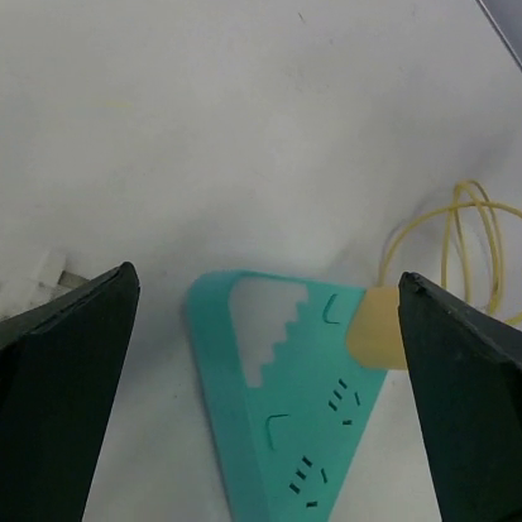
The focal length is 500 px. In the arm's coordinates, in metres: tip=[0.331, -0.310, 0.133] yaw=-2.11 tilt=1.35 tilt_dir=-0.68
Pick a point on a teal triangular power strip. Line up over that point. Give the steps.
Teal triangular power strip: pixel (290, 432)
Spot straight below the gripper: (148, 341)
Offset right in the image ≈ 0.059 m
Offset up in the image ≈ -0.040 m
Image right, in the arm's axes = (cos(yaw), sin(yaw)) = (cos(-2.11), sin(-2.11)) = (-0.513, -0.858)
Image up, in the arm's axes = (-sin(yaw), cos(yaw)) = (0.858, -0.513)
Move = offset right · image right + offset up · image up = 0.059 · (-0.513, -0.858) + (-0.040) · (0.858, -0.513) = (-0.065, -0.030) m
Target = tip + move = (0.331, -0.310) + (-0.065, -0.030) = (0.266, -0.340) m
Distance to move = √((-0.065)² + (-0.030)²) = 0.072 m
Already lined up (within 0.02 m)? 0.072 ≥ 0.02, so no
